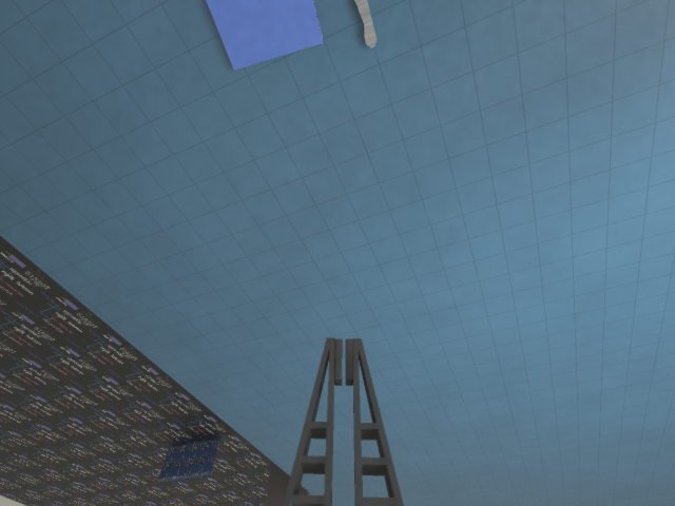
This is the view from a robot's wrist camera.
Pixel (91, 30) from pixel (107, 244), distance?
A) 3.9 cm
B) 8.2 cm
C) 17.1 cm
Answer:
C)
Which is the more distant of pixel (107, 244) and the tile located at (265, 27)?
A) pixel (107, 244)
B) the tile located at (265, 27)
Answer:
A)
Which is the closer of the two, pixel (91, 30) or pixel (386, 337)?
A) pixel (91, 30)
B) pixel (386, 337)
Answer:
A)
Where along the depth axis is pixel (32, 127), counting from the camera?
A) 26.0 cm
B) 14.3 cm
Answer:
A)
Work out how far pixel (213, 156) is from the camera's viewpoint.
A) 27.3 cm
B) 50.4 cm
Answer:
A)
